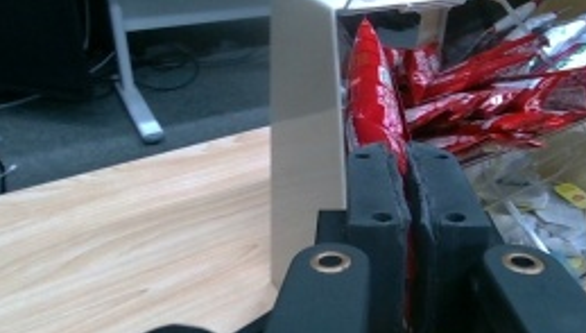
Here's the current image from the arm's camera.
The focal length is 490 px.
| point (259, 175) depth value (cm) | 53.4 |
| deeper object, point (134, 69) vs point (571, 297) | point (134, 69) |
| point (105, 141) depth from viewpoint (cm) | 170.0 |
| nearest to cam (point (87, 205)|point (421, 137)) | point (421, 137) |
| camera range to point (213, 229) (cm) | 46.5 |
